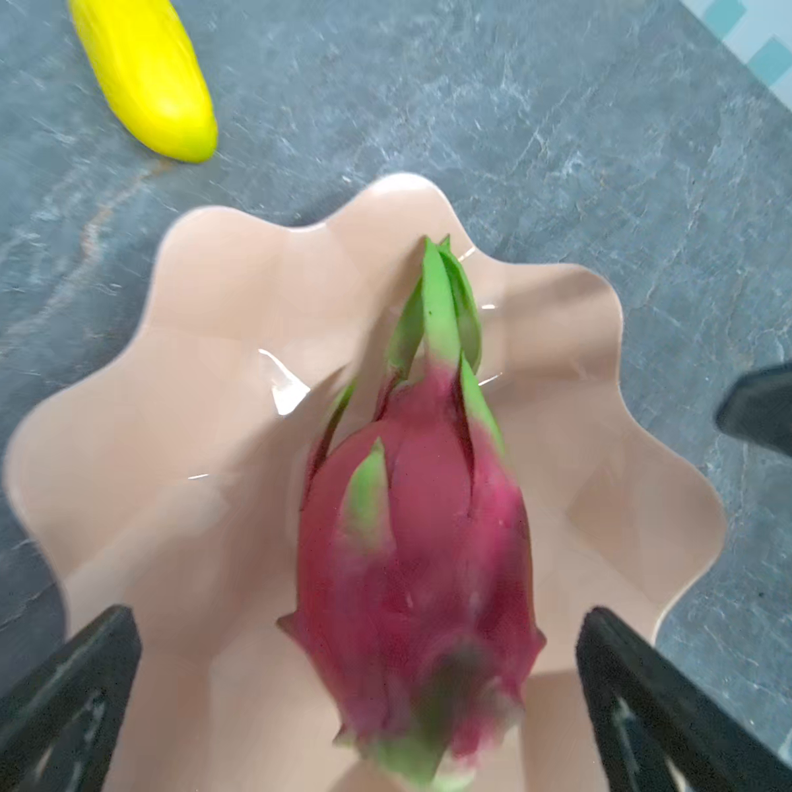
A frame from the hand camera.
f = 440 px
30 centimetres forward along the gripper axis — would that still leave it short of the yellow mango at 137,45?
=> no
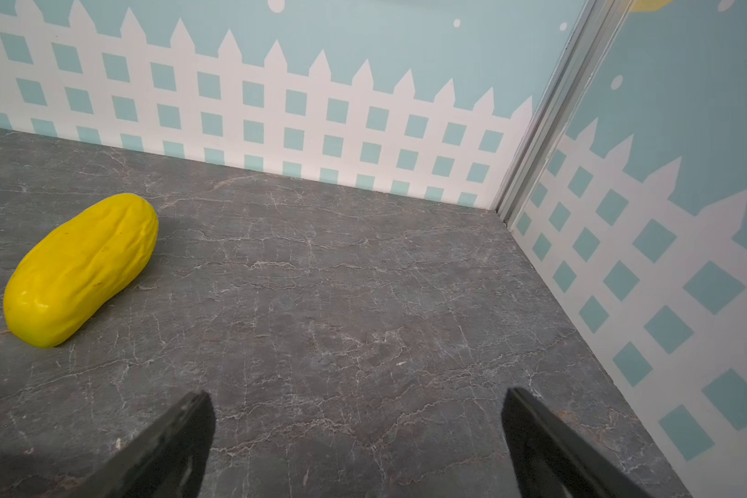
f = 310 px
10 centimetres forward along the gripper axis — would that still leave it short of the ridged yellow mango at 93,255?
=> yes
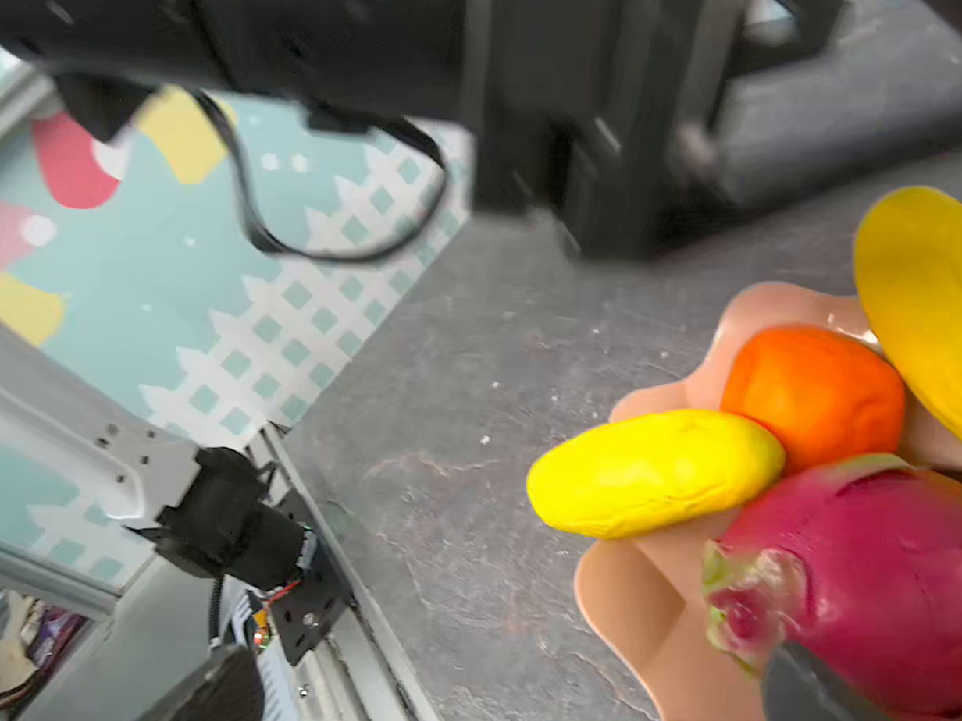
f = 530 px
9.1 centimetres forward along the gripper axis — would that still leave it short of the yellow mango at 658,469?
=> yes
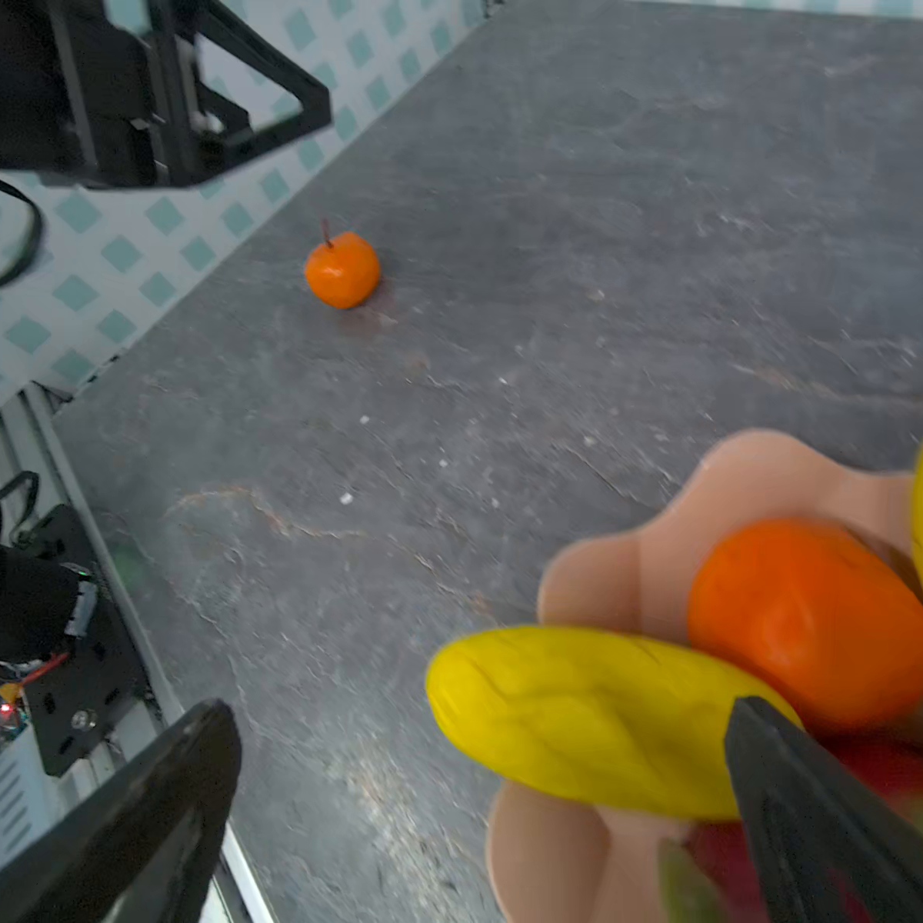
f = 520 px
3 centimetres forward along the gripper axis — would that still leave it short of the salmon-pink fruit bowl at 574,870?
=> yes
